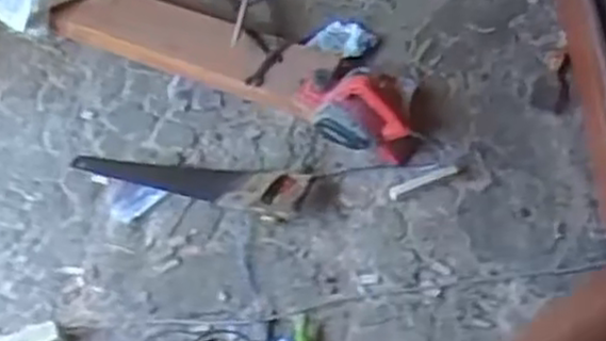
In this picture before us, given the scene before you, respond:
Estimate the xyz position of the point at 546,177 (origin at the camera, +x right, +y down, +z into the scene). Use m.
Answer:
(0.485, 0.014, 1.537)

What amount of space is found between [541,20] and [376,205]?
0.663 metres

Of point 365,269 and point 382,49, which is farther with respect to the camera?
point 382,49

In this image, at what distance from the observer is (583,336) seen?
34.8 centimetres

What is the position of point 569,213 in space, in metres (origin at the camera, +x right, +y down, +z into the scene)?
(0.512, 0.083, 1.489)

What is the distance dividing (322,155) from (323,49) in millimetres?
273

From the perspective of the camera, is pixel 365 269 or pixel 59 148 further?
pixel 59 148

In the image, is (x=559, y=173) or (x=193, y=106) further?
(x=193, y=106)

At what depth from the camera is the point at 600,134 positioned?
153.7 cm

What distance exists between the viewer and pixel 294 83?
64.39 inches

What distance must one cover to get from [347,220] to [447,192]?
0.667 ft

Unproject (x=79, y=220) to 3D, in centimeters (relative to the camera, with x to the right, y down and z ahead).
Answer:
(-43.8, 9.6, 158.4)

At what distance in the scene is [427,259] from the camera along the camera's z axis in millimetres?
1470

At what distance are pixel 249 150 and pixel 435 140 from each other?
0.386m

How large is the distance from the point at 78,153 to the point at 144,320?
1.370 feet

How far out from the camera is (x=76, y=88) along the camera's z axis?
177.7cm

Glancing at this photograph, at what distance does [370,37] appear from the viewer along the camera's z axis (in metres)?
1.797

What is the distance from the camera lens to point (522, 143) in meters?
1.609

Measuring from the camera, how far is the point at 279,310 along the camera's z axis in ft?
4.783

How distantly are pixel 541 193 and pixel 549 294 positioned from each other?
0.203 m

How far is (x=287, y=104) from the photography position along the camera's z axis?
1.644m
